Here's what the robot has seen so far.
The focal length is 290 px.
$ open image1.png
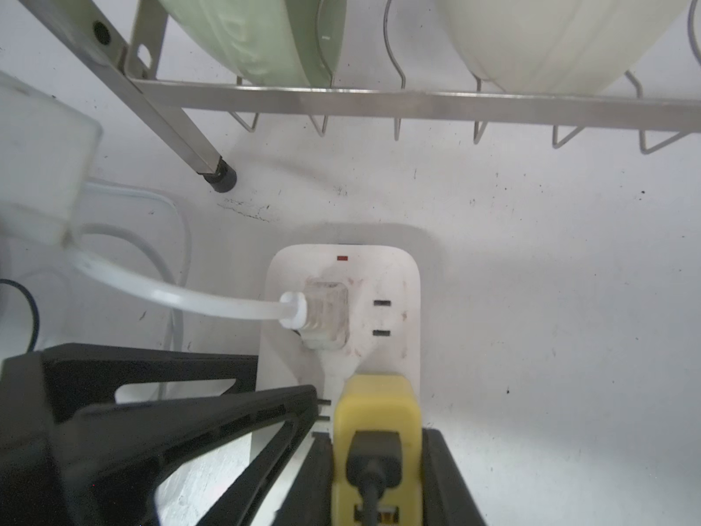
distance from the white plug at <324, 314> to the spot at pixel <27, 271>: 205 mm
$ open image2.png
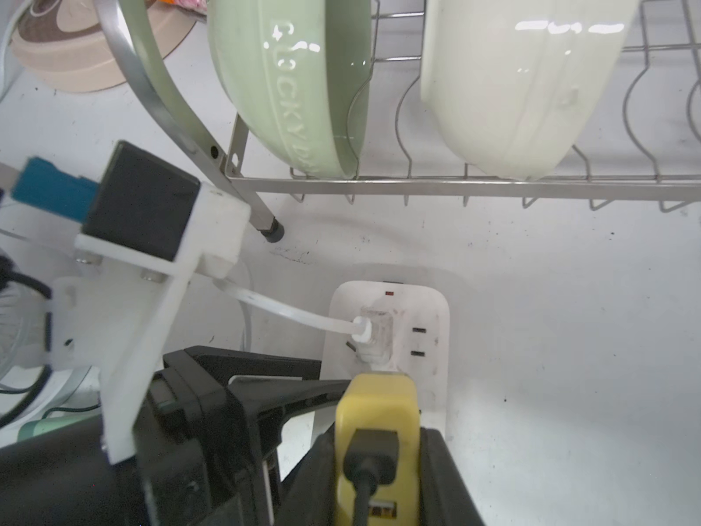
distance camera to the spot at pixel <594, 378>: 185 mm
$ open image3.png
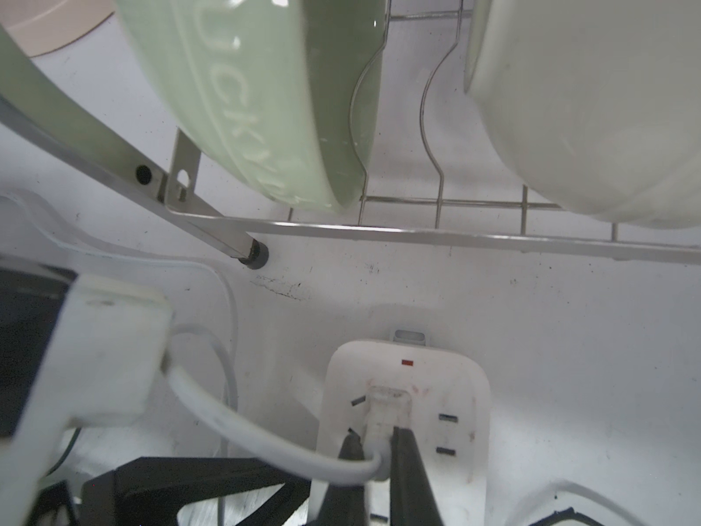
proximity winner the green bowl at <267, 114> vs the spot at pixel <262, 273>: The green bowl at <267, 114>
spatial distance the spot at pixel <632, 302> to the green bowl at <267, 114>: 195 mm
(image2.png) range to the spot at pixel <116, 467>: 90 mm
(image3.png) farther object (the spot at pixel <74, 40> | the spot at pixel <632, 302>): The spot at pixel <74, 40>
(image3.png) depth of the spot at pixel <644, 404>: 147 mm
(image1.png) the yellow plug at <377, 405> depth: 78 mm
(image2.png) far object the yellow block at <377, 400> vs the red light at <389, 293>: The red light
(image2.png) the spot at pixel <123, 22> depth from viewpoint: 101 mm
